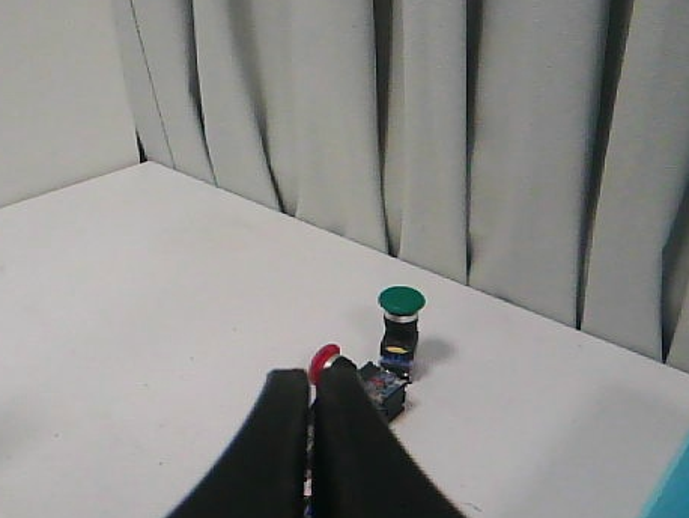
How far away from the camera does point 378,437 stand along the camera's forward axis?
91mm

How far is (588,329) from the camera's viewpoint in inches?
27.35

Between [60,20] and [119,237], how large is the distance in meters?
0.293

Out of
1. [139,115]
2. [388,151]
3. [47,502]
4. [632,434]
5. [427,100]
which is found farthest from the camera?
[139,115]

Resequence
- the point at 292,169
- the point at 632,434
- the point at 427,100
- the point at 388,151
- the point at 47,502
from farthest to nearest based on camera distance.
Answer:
the point at 292,169, the point at 388,151, the point at 427,100, the point at 632,434, the point at 47,502

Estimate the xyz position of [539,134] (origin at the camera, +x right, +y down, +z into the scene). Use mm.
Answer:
(163, -105, 631)

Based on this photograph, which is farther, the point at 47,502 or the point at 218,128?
the point at 218,128

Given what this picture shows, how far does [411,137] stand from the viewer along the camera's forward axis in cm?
72.0

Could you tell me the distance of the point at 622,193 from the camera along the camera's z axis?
0.603 meters

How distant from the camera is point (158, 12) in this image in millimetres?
892

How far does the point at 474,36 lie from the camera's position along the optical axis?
657 mm

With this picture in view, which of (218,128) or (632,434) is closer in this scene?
(632,434)

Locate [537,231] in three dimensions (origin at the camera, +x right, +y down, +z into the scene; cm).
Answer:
(17.5, -2.5, 68.1)

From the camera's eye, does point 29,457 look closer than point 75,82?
Yes

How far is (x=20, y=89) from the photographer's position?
0.904 m

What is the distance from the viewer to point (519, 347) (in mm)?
677

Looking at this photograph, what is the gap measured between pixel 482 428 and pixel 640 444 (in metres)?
0.115

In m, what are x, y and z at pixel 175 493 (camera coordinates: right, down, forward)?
(-0.121, 0.166, 0.529)

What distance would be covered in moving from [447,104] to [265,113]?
0.932 feet

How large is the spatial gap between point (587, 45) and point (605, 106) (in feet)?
0.175

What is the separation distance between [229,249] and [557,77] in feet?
1.337

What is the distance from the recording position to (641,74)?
21.65 inches

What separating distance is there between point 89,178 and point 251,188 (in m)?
0.250
